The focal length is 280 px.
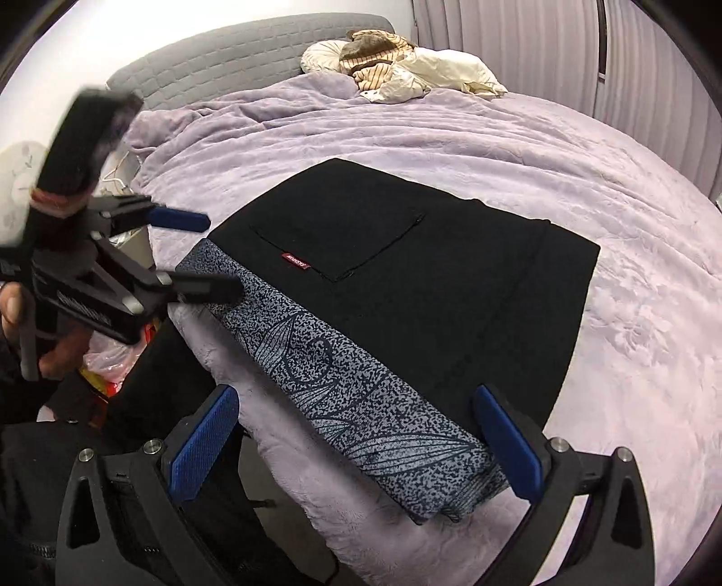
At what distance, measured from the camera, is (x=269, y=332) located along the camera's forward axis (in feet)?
0.496

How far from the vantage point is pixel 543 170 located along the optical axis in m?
0.341

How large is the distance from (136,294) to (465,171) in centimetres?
40.7

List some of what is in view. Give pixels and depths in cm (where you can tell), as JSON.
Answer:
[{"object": "waistband", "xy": [361, 392], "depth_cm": 12.3}, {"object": "pants", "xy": [451, 280], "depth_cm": 15.2}, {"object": "grey headboard", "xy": [253, 50]}, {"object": "plastic bag", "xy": [108, 361]}]

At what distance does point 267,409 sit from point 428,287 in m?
0.128

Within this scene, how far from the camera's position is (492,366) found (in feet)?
0.395

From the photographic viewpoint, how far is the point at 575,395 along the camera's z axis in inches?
5.43

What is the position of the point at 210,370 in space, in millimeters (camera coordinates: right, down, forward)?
(-117, 50, 202)

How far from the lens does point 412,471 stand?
0.322ft

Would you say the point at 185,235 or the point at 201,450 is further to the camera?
the point at 185,235

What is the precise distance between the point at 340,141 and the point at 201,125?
0.489 meters

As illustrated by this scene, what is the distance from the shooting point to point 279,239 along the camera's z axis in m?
0.194

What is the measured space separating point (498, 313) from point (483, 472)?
0.270 feet

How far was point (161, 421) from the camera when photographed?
24.0 cm

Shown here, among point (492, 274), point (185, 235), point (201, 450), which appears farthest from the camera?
point (185, 235)

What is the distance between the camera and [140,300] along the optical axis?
9.9cm

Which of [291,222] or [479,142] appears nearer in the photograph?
[291,222]

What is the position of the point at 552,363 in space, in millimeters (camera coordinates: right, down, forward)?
(103, 29, 116)
